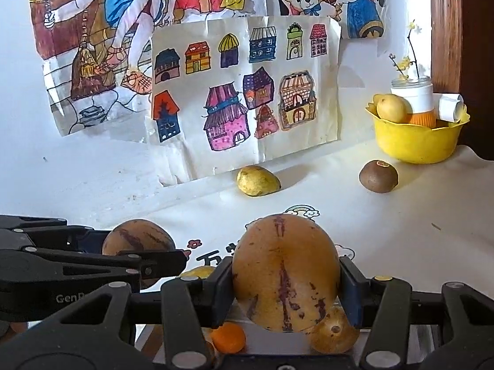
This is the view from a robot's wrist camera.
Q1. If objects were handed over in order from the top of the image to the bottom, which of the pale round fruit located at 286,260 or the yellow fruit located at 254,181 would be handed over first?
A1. The yellow fruit

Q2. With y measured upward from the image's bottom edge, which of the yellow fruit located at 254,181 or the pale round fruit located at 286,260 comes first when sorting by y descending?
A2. The yellow fruit

